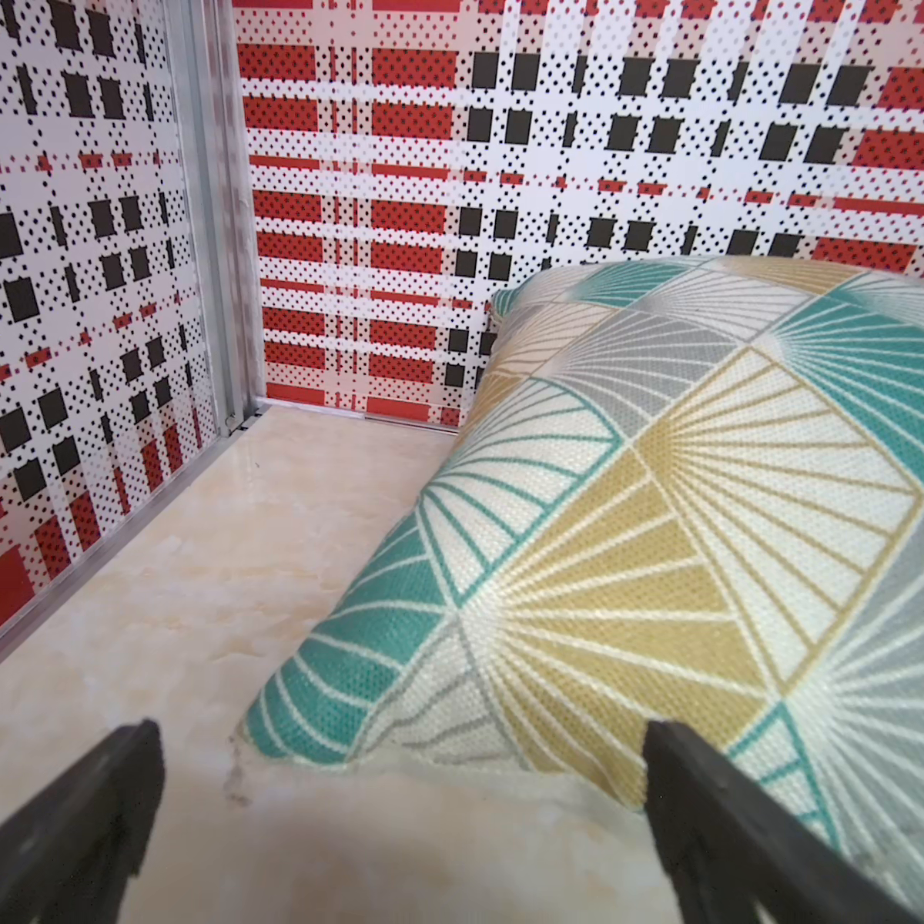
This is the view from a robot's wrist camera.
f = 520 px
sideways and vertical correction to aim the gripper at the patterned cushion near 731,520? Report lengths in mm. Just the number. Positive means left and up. -93, +8
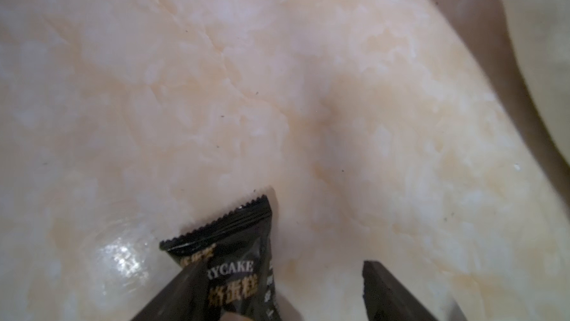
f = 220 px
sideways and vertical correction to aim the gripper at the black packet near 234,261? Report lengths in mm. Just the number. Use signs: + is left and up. +22, +1
